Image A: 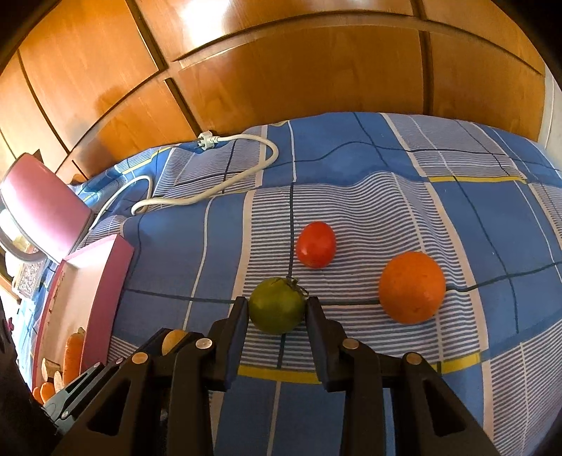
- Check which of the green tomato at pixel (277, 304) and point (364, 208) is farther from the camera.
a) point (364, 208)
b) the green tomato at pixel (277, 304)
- a
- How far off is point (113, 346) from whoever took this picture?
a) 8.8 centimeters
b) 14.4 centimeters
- b
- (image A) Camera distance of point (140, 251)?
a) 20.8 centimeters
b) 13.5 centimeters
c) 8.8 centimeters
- a
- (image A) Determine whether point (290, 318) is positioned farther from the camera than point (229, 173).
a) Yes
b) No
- b
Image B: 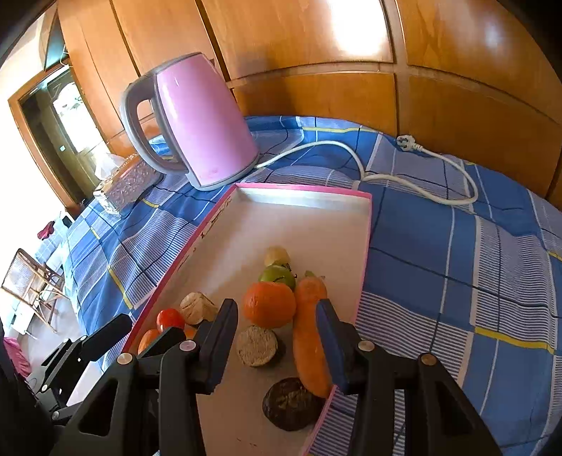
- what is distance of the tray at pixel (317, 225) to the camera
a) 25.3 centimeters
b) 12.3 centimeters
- a
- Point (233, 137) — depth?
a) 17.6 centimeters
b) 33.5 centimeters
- b
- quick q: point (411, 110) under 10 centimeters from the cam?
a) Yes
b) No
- b
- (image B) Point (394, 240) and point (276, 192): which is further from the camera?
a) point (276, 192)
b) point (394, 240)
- a
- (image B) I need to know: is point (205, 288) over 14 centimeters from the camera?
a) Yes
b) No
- a
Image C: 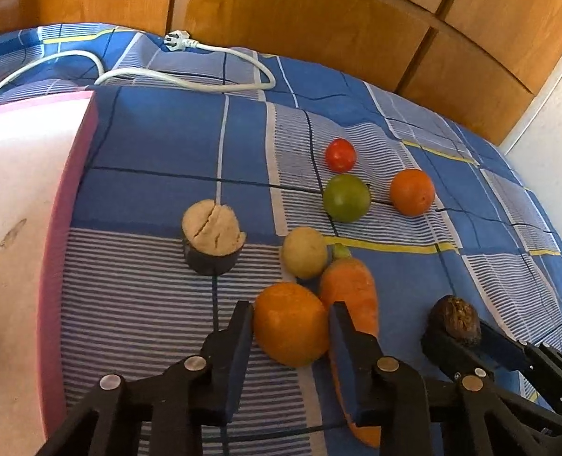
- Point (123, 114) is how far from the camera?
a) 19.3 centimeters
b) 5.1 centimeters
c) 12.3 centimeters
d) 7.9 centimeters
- a
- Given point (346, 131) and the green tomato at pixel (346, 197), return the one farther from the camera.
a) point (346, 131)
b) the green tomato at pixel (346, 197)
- a
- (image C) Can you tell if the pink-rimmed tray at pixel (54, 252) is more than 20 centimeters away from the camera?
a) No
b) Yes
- a
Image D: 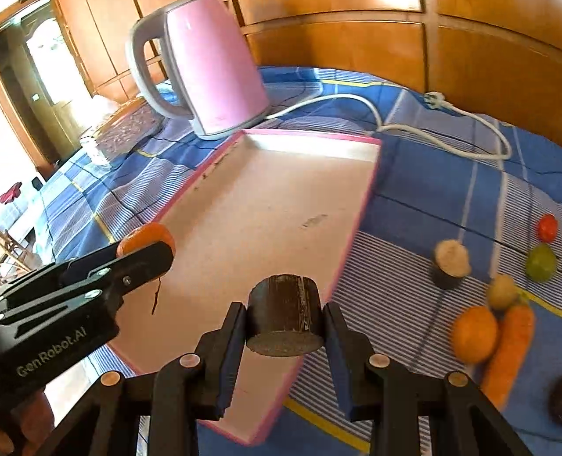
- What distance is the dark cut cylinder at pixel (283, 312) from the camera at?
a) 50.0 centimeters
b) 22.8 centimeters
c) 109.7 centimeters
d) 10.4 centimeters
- d
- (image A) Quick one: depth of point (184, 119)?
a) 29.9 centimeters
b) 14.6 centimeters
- a
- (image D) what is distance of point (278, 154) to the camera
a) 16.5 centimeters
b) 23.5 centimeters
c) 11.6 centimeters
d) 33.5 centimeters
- d
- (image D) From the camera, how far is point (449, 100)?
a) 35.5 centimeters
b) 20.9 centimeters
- a
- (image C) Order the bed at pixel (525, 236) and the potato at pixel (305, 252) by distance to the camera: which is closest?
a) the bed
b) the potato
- b
